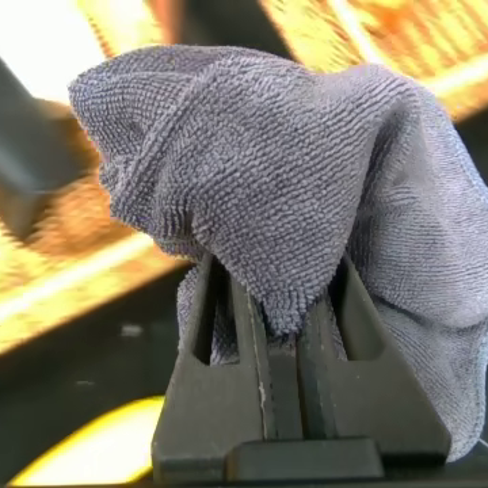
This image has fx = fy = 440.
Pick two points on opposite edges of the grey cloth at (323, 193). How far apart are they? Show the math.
Physical span ≈ 5.8 cm
Opposite edges: (252, 292), (406, 78)
Span in the image = √((406 − 252)² + (292 − 78)²) = 264 px
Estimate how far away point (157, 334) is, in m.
0.26
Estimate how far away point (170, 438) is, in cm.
6.8
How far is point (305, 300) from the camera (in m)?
0.09
